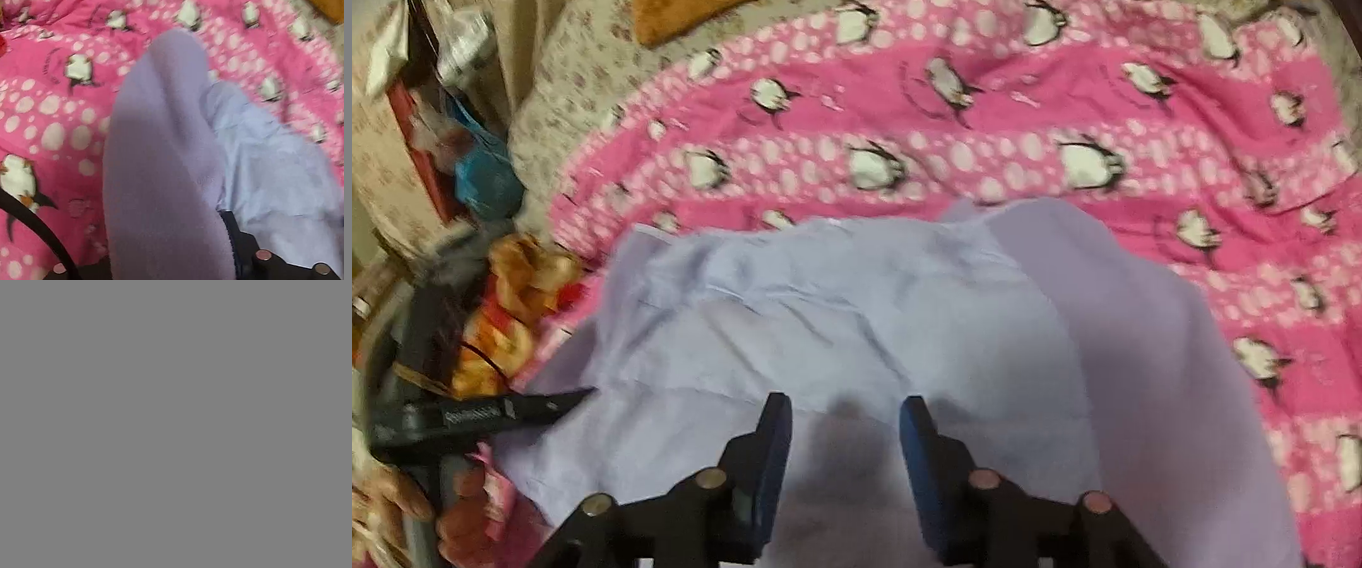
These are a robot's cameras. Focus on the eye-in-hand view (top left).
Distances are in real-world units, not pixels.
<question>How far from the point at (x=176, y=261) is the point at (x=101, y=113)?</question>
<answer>14.6 centimetres</answer>
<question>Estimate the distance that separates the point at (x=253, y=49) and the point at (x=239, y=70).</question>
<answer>4.3 centimetres</answer>
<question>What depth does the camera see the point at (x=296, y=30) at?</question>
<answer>27.0 centimetres</answer>
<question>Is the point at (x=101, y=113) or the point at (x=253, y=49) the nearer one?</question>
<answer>the point at (x=101, y=113)</answer>
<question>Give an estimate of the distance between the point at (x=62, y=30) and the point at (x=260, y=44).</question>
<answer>29.2 centimetres</answer>
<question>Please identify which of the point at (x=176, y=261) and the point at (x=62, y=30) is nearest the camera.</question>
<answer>the point at (x=176, y=261)</answer>
